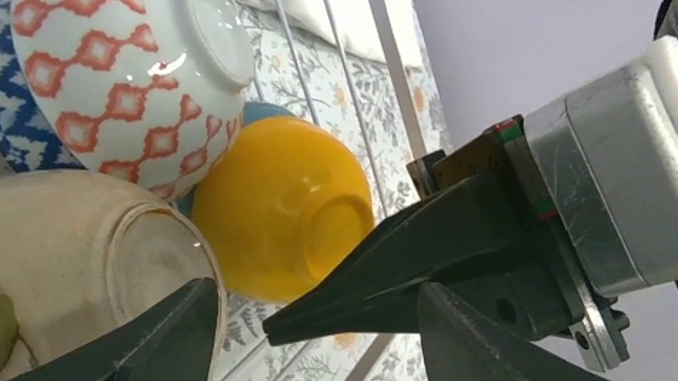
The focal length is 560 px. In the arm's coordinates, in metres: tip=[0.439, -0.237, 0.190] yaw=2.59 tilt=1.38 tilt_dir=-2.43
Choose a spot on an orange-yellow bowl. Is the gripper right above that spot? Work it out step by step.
Orange-yellow bowl: pixel (283, 209)
Going straight down, the gripper lands at: (316, 292)
Offset right in the picture ≈ 0.087 m (as if seen from straight overhead; perspective puts the point's pixel left of the landing spot)
Offset up in the picture ≈ 0.067 m
Picture right, in the arm's axes = (cos(yaw), sin(yaw)) = (cos(2.59), sin(2.59)) = (-0.852, 0.524)
Picture up, in the arm's axes = (-sin(yaw), cos(yaw)) = (-0.524, -0.852)
Move = offset right × picture right + offset up × picture up = 0.087 × (-0.852, 0.524) + 0.067 × (-0.524, -0.852) = (-0.109, -0.011) m
New position = tip + move = (0.439, -0.237) + (-0.109, -0.011) = (0.330, -0.248) m
Length of the move = √((-0.109)² + (-0.011)²) = 0.110 m
Lined up (within 0.02 m)? 0.110 ≥ 0.02, so no
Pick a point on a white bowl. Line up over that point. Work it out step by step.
White bowl: pixel (134, 52)
Going straight down, the gripper lands at: (316, 292)
Offset right in the picture ≈ -0.016 m
Offset up in the picture ≈ 0.095 m
Picture right, in the arm's axes = (cos(yaw), sin(yaw)) = (cos(2.59), sin(2.59)) = (-0.852, 0.524)
Picture up, in the arm's axes = (-sin(yaw), cos(yaw)) = (-0.524, -0.852)
Move = offset right × picture right + offset up × picture up = -0.016 × (-0.852, 0.524) + 0.095 × (-0.524, -0.852) = (-0.036, -0.089) m
New position = tip + move = (0.439, -0.237) + (-0.036, -0.089) = (0.403, -0.326) m
Length of the move = √((-0.036)² + (-0.089)²) = 0.096 m
Lined up already (within 0.02 m)? 0.096 ≥ 0.02, so no
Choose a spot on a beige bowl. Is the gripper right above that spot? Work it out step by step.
Beige bowl: pixel (62, 254)
Going straight down, the gripper lands at: (316, 292)
Offset right in the picture ≈ -0.034 m
Offset up in the picture ≈ 0.012 m
Picture right, in the arm's axes = (cos(yaw), sin(yaw)) = (cos(2.59), sin(2.59)) = (-0.852, 0.524)
Picture up, in the arm's axes = (-sin(yaw), cos(yaw)) = (-0.524, -0.852)
Move = offset right × picture right + offset up × picture up = -0.034 × (-0.852, 0.524) + 0.012 × (-0.524, -0.852) = (0.023, -0.028) m
New position = tip + move = (0.439, -0.237) + (0.023, -0.028) = (0.462, -0.265) m
Length of the move = √(0.023² + (-0.028)²) = 0.036 m
Lined up (within 0.02 m)? 0.036 ≥ 0.02, so no
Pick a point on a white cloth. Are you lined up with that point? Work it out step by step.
White cloth: pixel (358, 30)
Going straight down, the gripper lands at: (316, 292)
Offset right in the picture ≈ 0.261 m
Offset up in the picture ≈ 0.314 m
Picture right, in the arm's axes = (cos(yaw), sin(yaw)) = (cos(2.59), sin(2.59)) = (-0.852, 0.524)
Picture up, in the arm's axes = (-sin(yaw), cos(yaw)) = (-0.524, -0.852)
Move = offset right × picture right + offset up × picture up = 0.261 × (-0.852, 0.524) + 0.314 × (-0.524, -0.852) = (-0.387, -0.131) m
New position = tip + move = (0.439, -0.237) + (-0.387, -0.131) = (0.052, -0.368) m
Length of the move = √((-0.387)² + (-0.131)²) = 0.409 m
Lined up (within 0.02 m)? 0.409 ≥ 0.02, so no
